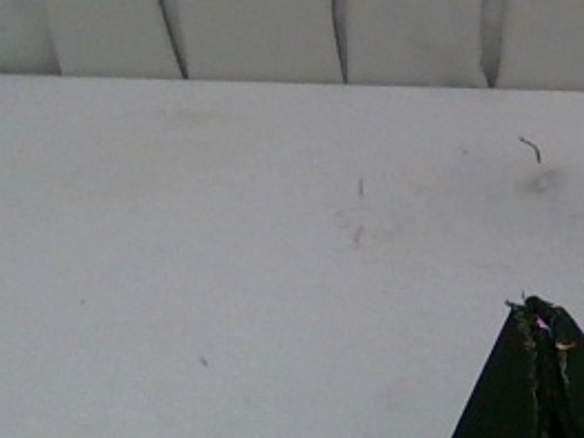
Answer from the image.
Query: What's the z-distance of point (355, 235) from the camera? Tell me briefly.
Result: The distance from the camera to point (355, 235) is 54.1 centimetres.
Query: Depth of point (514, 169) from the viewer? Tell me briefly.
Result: In camera coordinates, point (514, 169) has a depth of 58.4 centimetres.
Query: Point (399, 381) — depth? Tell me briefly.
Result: From where the picture was taken, point (399, 381) is about 44.5 centimetres away.
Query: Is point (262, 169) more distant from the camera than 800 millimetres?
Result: no
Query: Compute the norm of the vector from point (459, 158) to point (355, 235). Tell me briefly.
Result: The distance from point (459, 158) to point (355, 235) is 10.8 centimetres.
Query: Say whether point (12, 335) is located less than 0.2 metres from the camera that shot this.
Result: no
